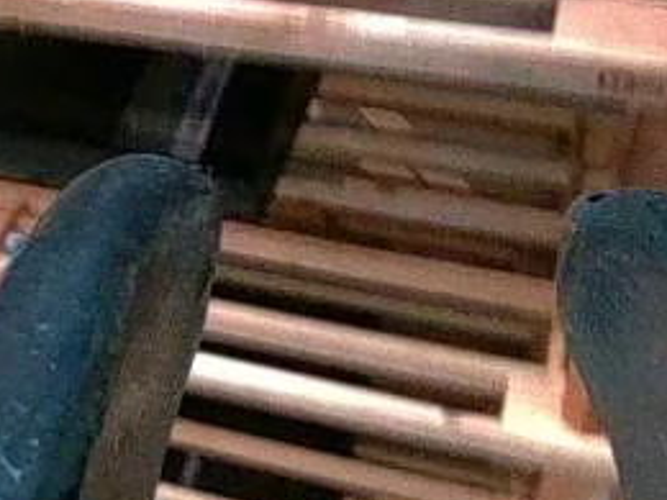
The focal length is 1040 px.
Q1. What's the distance from my viewpoint to pixel (655, 337)? Use a full sentence.
A1. The photo places pixel (655, 337) at a depth of 8.4cm.

Q2. What's the distance from my viewpoint to pixel (645, 406)? Use a full sentence.
A2. The photo places pixel (645, 406) at a depth of 8.8cm.

Q3. What's the distance from my viewpoint to pixel (504, 21)? Use a full sentence.
A3. The photo places pixel (504, 21) at a depth of 30.1cm.

Q4. What's the distance from my viewpoint to pixel (126, 221)? Use a full sentence.
A4. The photo places pixel (126, 221) at a depth of 7.8cm.

